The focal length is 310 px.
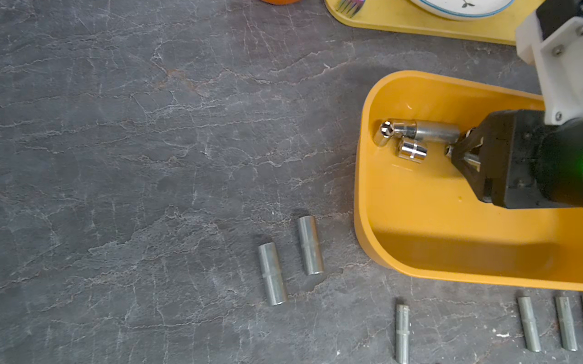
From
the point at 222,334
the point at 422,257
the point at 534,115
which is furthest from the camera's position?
the point at 422,257

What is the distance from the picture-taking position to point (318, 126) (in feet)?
1.022

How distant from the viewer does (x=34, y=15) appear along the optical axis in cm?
32.9

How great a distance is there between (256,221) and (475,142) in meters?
0.207

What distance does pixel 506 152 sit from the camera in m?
0.199

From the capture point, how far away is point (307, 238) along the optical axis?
0.864 feet

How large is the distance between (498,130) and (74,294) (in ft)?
1.119

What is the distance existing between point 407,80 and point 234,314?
23.4 cm

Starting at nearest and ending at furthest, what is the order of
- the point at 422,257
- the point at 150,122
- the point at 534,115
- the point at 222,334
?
the point at 534,115 → the point at 222,334 → the point at 422,257 → the point at 150,122

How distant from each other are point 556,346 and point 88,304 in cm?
41.4

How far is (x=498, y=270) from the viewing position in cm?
27.1

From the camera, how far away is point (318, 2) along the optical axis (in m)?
0.356

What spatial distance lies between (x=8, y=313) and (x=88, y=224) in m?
0.075

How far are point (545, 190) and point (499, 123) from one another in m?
0.056

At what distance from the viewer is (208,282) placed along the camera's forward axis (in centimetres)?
26.2

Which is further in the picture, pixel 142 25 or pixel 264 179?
pixel 142 25

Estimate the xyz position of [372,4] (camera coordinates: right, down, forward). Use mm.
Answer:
(95, -191, 357)

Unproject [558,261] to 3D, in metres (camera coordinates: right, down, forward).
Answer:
(0.270, 0.074, 0.269)

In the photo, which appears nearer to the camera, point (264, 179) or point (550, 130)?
point (550, 130)

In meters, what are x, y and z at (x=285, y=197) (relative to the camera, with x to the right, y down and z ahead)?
(-0.004, 0.014, 0.287)

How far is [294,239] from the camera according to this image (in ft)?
0.903

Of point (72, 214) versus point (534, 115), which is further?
point (72, 214)

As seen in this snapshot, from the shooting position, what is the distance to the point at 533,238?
28.2cm
